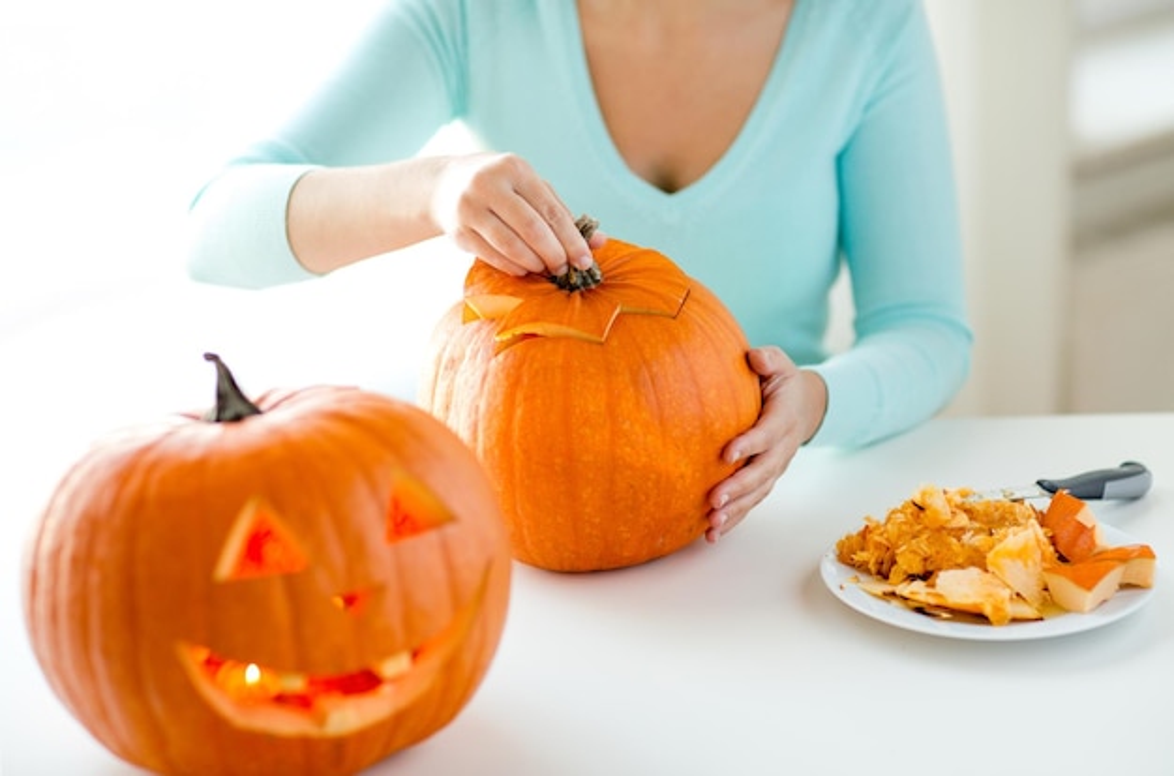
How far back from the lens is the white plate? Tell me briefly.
Looks like 1.33 m.
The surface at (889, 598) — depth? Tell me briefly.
About 1.39 m.
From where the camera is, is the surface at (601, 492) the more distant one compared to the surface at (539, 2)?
no
